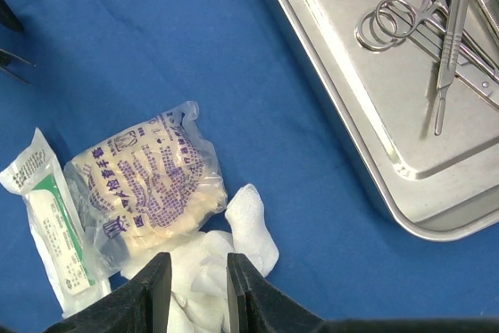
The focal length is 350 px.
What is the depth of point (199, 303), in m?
0.207
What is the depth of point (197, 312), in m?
0.208
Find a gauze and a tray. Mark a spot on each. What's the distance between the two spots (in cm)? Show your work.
Gauze: pixel (146, 187), depth ≈ 21.0 cm
Tray: pixel (436, 183), depth ≈ 23.1 cm
Difference across the image ≈ 18.8 cm
Depth difference = 23.1 - 21.0 = 2.1 cm
Straight-line distance = √(difference across the image² + depth difference²) = √(18.8² + 2.1²) = 18.9 cm
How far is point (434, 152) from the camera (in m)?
0.231
